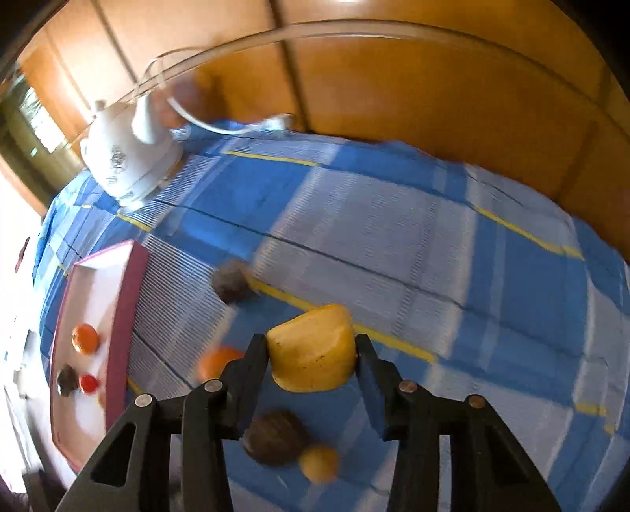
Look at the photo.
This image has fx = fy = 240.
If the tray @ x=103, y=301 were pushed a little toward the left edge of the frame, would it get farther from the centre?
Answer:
yes
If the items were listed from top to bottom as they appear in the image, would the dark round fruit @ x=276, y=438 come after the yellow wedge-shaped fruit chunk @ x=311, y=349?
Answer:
yes
